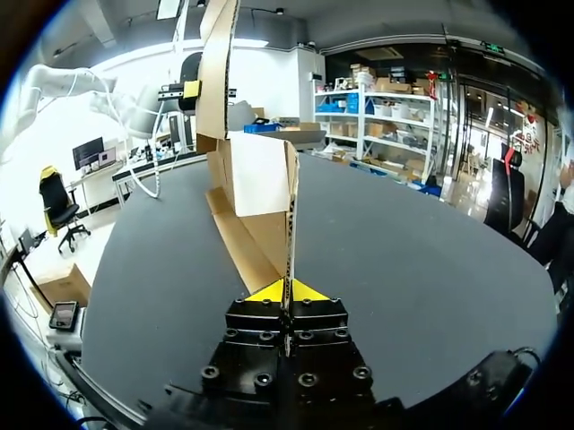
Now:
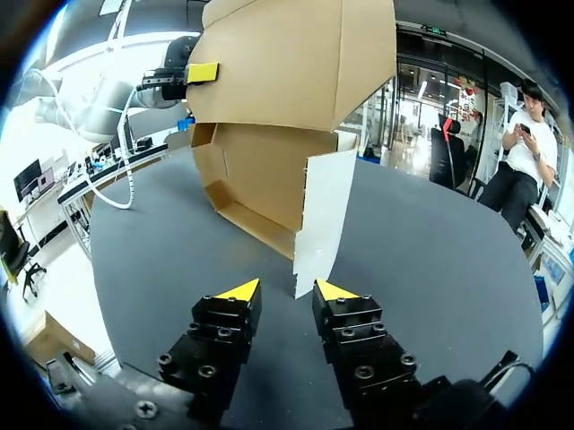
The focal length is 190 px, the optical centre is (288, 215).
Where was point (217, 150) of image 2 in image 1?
[220, 158]
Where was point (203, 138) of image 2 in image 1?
[203, 146]
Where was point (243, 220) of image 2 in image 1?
[227, 228]
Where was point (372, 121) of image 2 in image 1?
[438, 147]
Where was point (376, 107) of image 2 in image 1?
[442, 133]
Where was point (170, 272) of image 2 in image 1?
[150, 254]
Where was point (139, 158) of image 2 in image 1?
[197, 154]
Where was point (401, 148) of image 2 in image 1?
[466, 180]
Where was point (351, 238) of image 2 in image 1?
[317, 273]
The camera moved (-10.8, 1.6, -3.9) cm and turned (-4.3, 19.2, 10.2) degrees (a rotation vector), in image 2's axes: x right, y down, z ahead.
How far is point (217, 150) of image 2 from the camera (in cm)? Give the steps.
In image 1: (220, 158)
Lens distortion: too large to triangulate
Depth by eye ≈ 26.3 cm
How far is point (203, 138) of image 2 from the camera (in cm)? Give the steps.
In image 1: (203, 146)
Lens distortion: too large to triangulate
Depth by eye ≈ 24.1 cm
